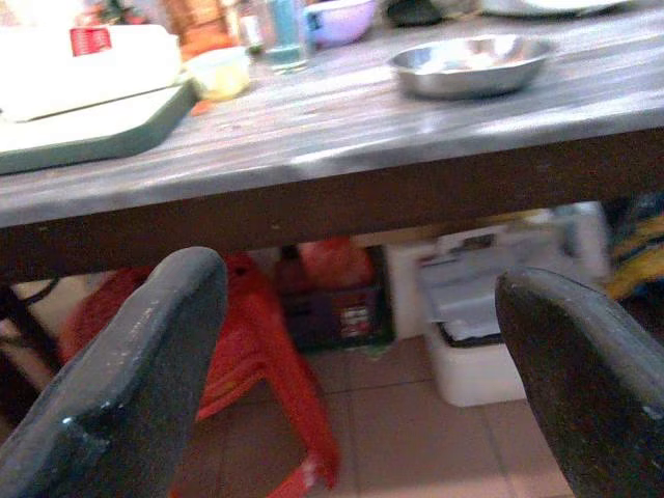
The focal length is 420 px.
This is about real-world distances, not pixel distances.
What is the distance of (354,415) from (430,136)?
76.7 centimetres

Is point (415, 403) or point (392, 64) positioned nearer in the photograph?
point (392, 64)

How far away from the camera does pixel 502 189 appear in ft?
1.05

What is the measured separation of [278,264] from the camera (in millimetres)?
1012

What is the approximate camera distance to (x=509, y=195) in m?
0.33

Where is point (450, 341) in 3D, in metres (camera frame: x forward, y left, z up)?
(0.778, -0.213, -0.174)

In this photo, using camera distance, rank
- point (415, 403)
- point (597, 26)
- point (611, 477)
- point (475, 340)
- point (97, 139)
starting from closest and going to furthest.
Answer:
point (611, 477) < point (97, 139) < point (597, 26) < point (475, 340) < point (415, 403)

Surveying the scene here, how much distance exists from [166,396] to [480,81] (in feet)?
1.16

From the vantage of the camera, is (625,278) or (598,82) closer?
(598,82)

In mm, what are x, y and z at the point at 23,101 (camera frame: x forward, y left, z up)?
(443, 330, 155)

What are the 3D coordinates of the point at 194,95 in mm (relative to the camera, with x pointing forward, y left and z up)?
(510, 171, 184)

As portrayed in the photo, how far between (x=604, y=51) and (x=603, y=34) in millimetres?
88

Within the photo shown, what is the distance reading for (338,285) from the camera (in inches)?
40.05

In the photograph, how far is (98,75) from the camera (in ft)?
1.51

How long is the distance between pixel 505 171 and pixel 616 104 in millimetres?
106

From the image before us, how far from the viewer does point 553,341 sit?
7.9cm

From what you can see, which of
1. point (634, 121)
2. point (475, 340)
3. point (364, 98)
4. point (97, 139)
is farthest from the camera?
point (475, 340)

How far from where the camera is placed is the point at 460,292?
2.692 ft

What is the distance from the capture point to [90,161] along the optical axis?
1.238 ft

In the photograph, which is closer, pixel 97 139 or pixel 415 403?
pixel 97 139

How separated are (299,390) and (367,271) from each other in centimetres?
39.4

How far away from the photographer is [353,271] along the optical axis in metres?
1.00

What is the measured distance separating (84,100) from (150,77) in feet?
0.25
